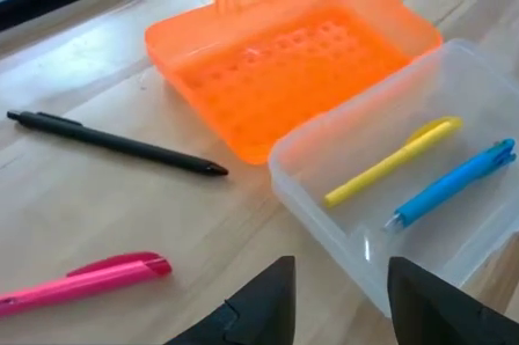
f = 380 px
### From the camera's view, if a tape measure were pulled out from the blue pen at (450, 186) to reach the gripper, which way would it extend, right or left?
A: right
B: left
B

### Is the yellow pen at (392, 163) more or less of a hazard to an arm working on the left side of the view than to one on the right?
A: less
B: more
A

